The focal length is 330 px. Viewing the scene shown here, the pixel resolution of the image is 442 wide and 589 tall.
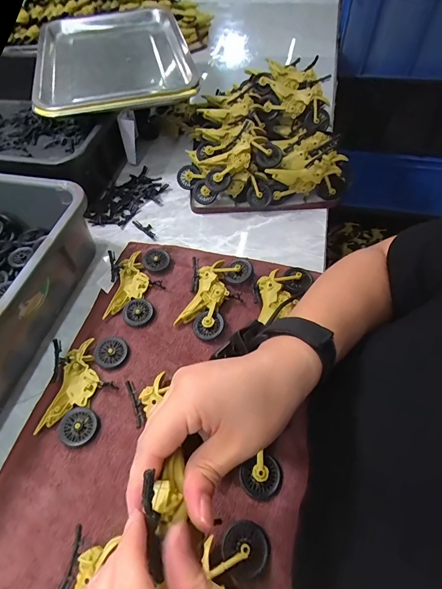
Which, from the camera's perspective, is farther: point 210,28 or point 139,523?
point 210,28

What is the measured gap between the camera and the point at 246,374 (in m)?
0.200

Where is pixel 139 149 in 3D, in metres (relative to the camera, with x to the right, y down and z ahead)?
(-0.155, -0.279, 0.632)

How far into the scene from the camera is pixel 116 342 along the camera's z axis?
388 millimetres

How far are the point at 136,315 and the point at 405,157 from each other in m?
1.159

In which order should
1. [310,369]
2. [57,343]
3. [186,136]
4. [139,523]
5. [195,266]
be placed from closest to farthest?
[139,523] < [310,369] < [57,343] < [195,266] < [186,136]

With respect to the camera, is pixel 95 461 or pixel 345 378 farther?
pixel 95 461

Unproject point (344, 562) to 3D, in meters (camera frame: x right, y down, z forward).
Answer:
(0.091, 0.197, 0.248)

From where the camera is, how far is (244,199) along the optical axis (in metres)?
0.523

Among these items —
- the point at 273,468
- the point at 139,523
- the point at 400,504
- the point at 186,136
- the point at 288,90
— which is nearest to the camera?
the point at 139,523

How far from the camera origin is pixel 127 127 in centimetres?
55.2

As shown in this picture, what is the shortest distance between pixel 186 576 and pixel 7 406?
30.7 cm

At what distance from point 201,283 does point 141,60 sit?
0.458 meters

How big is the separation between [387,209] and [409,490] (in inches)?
49.81

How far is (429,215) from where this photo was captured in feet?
4.337

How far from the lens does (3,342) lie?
34.7cm

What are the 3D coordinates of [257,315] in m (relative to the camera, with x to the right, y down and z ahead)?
(0.045, 0.025, 0.412)

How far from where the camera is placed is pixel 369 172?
1247 mm

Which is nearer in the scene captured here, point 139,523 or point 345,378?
point 139,523

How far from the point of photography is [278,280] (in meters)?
0.419

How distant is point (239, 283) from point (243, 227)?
11.7 cm

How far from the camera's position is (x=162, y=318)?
417 millimetres
